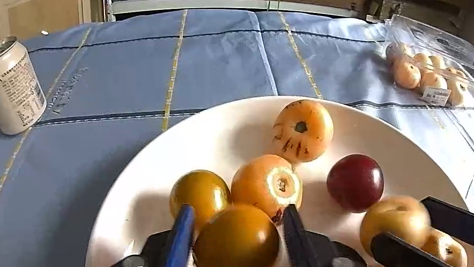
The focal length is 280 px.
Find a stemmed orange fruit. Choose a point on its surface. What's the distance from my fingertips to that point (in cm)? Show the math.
Where the fingertips would meet: at (238, 213), depth ≈ 13.1 cm
Stemmed orange fruit: at (267, 184), depth ≈ 15.4 cm
Ahead = object depth - fingertip depth = 15.4 - 13.1 = 2.3 cm
Right of the fingertips ≈ 1.6 cm
Down from the fingertips ≈ -1.0 cm
Total distance = √(ahead² + right² + down²) = √(2.3² + 1.6² + (-1.0)²) = 3.0 cm
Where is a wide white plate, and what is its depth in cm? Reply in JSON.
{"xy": [408, 150], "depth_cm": 19.6}
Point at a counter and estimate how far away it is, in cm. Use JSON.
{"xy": [220, 61], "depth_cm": 32.3}
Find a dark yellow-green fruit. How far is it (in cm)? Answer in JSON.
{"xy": [236, 242], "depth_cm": 10.9}
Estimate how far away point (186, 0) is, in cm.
106.2
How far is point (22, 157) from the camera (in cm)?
20.2
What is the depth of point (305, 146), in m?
0.193
